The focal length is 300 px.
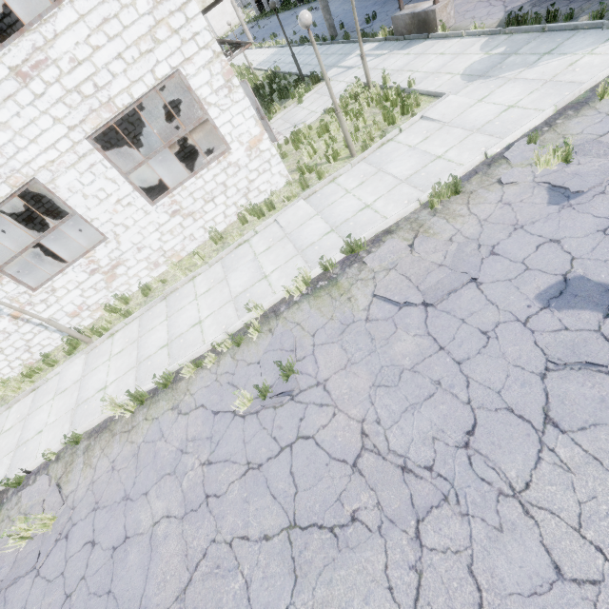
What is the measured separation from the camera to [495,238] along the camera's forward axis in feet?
17.0

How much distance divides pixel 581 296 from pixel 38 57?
10.9 meters

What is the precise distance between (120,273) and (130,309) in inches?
53.3

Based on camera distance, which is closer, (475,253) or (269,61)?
(475,253)

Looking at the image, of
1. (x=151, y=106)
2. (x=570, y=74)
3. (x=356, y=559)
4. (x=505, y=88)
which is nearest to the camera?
(x=356, y=559)

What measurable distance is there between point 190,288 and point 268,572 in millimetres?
6875

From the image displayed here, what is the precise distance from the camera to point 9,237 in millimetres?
15953

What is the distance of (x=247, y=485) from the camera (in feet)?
15.0

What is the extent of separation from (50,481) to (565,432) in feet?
30.5

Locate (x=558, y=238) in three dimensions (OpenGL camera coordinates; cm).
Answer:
(390, 102, -468)

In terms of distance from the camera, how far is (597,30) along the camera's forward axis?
24.1 feet

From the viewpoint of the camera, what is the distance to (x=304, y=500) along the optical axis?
410 centimetres

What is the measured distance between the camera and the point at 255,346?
6.23 metres

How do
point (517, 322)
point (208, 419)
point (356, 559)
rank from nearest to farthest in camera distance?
point (356, 559) → point (517, 322) → point (208, 419)

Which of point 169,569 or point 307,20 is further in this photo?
point 307,20

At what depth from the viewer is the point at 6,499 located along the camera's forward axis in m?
6.93

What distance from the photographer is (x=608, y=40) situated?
694 centimetres

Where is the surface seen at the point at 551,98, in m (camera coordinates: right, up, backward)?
(5.39, 4.50, -6.64)

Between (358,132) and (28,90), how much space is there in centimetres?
849

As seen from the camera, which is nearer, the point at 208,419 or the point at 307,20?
the point at 208,419

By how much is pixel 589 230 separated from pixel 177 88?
17.4 meters

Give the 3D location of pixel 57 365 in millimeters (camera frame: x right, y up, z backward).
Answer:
(-7856, -1953, -9688)

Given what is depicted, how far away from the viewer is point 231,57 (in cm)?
1031
